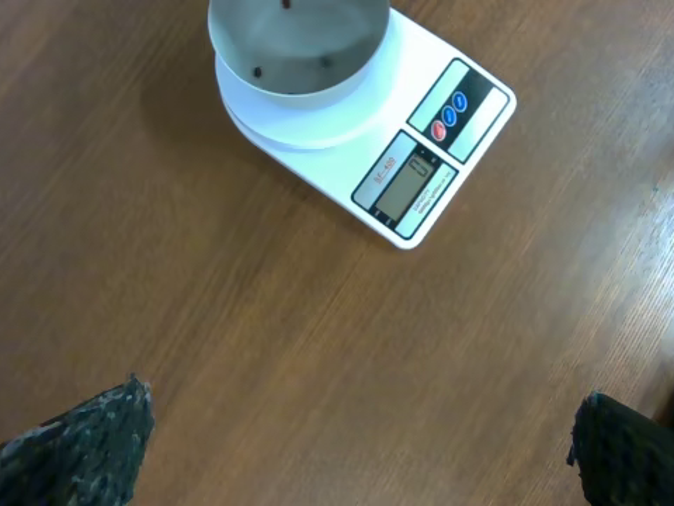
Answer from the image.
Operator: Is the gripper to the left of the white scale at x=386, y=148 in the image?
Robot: Yes.
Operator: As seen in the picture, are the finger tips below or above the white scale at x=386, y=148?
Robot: The finger tips appear below the white scale at x=386, y=148 in the picture.
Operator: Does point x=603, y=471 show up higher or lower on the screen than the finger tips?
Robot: Point x=603, y=471 is lower in the frame.
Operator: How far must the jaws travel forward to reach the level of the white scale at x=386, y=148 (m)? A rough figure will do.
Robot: 0.28 metres more.
